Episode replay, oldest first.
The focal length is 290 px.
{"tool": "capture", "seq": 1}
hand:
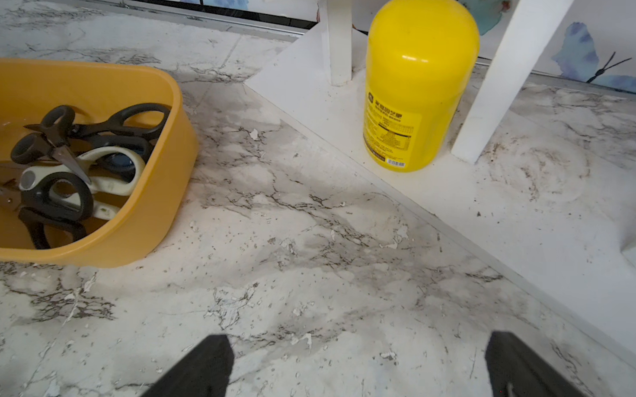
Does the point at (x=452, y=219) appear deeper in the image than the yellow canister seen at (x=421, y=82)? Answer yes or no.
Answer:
Yes.
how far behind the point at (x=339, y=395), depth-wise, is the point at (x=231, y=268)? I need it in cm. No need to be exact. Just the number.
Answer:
5
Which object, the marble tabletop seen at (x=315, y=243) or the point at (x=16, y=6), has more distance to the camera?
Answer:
point at (x=16, y=6)
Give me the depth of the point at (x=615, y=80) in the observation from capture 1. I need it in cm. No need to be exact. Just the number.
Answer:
32
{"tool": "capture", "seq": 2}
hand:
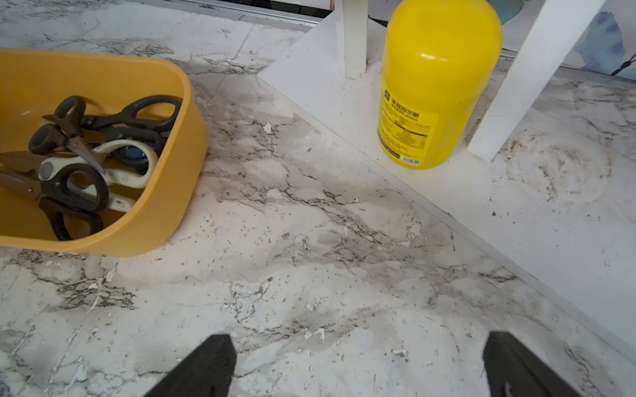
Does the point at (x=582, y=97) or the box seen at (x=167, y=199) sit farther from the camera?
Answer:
point at (x=582, y=97)
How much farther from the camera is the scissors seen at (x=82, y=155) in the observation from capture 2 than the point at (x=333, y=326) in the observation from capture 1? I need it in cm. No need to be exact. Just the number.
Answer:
4
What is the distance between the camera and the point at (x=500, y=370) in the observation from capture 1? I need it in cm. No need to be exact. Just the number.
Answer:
8
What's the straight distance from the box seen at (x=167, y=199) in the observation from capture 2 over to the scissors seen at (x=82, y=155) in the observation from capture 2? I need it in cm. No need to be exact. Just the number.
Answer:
9
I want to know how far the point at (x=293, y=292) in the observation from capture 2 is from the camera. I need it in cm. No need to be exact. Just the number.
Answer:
24
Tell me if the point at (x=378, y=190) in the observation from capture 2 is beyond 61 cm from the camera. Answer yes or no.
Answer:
No.
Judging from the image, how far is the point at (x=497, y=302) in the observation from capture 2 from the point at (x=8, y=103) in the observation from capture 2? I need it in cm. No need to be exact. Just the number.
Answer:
50
